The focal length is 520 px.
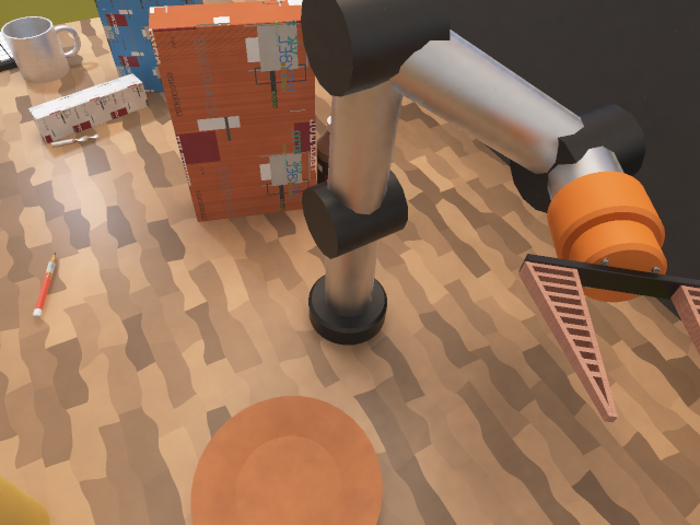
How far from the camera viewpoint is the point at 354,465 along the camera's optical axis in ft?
1.756

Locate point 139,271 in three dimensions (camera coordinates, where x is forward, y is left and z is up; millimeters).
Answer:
(698, 282, -12)

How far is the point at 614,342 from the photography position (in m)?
0.657

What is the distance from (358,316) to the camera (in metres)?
0.624

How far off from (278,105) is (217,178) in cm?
13.8

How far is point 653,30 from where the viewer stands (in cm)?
58.4

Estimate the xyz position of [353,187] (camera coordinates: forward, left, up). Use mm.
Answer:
(464, -3, 67)

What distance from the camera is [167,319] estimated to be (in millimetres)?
651

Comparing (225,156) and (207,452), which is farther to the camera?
(225,156)

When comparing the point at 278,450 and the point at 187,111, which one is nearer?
the point at 278,450

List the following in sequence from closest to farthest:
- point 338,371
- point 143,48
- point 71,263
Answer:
point 338,371
point 71,263
point 143,48

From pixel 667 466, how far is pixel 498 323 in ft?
0.766

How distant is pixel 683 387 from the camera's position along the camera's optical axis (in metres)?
0.621

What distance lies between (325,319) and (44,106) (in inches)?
24.05

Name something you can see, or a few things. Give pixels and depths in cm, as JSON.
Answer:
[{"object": "box", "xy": [238, 103], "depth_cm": 62.9}, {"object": "mug", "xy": [38, 50], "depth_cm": 93.1}, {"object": "pencil", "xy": [45, 288], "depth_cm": 66.4}]

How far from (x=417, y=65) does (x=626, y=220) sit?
17.8 centimetres

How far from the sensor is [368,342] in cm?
64.2

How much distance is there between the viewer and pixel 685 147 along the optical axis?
59.9cm
